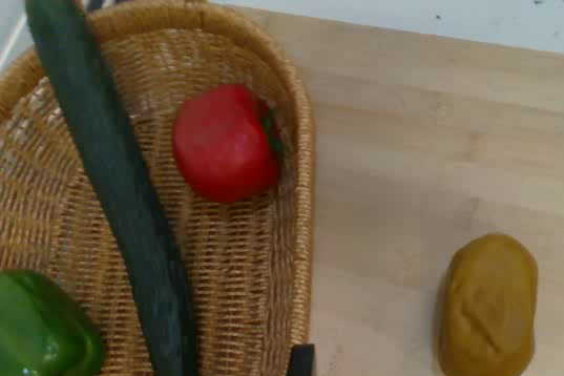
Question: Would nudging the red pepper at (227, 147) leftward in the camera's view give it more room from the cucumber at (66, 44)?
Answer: No

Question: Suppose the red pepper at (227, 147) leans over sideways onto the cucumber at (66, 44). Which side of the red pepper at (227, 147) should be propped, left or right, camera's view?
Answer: Left

